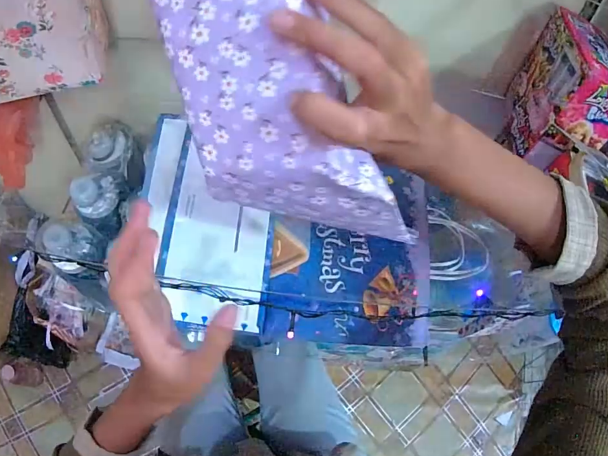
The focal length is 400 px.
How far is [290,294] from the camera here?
0.443 metres

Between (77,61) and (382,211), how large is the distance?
29.8 centimetres

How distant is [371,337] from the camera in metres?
0.456

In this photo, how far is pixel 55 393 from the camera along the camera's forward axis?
0.954 metres

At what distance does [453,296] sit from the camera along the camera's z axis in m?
0.544

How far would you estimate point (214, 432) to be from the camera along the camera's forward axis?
55.1 cm

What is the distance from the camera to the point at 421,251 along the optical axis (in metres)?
0.502

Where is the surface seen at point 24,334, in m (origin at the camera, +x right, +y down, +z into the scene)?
(-0.683, 0.295, 0.802)

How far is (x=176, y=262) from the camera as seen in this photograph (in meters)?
0.408

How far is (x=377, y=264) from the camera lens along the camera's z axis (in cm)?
48.5

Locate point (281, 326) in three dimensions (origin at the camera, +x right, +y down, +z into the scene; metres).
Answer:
(-0.022, 0.108, 0.433)

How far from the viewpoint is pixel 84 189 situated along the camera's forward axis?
444 mm

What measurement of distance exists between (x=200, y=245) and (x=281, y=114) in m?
0.267

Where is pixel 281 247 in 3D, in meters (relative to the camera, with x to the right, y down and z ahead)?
(-0.026, 0.023, 0.463)
